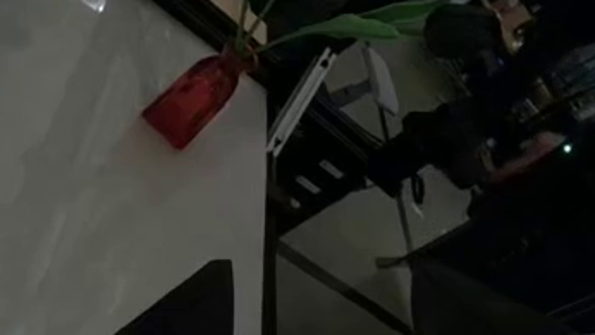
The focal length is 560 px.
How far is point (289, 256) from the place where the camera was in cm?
204.0

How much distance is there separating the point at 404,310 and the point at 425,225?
88.1cm

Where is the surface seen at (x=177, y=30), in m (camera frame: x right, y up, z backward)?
(-0.141, 0.161, -0.654)

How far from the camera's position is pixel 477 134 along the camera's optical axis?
0.778 metres

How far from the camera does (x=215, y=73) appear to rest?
50.2cm

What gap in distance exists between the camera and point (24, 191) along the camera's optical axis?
37.9cm

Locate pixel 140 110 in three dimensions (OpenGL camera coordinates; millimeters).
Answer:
(-148, 53, -521)

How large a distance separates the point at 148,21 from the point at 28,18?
0.521 feet

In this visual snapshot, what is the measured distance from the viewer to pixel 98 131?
18.28 inches

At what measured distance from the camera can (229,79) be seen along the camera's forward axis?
19.88 inches

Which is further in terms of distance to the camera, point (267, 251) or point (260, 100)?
point (260, 100)

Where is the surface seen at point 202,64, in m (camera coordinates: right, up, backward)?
(-0.088, 0.094, -0.510)

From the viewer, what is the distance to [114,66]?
0.528 metres

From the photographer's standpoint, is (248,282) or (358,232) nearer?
(248,282)

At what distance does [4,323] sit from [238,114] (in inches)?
14.95

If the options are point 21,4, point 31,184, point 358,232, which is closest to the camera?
point 31,184

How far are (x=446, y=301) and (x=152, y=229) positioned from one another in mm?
389

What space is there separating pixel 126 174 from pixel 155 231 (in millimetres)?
55

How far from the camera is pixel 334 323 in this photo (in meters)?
2.017

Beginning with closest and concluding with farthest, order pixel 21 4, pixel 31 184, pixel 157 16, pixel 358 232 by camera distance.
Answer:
1. pixel 31 184
2. pixel 21 4
3. pixel 157 16
4. pixel 358 232

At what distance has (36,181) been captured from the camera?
0.391m

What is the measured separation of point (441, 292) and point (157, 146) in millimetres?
447

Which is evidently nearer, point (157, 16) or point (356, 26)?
point (356, 26)
